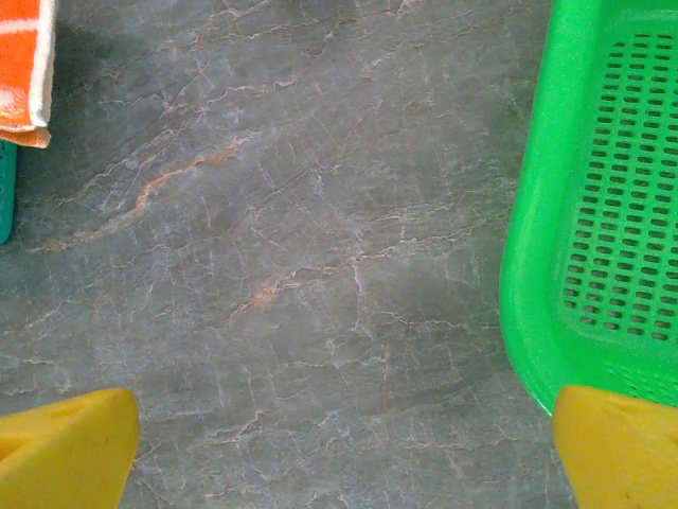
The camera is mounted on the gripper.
[INFO] viewer distance to the green basket at pixel column 530, row 265: 14.6 cm
[INFO] L/R of the orange towel at pixel column 24, row 63 w.r.t. gripper: left
[INFO] hand lateral shift for the green basket at pixel column 530, row 265: right 6.6 cm
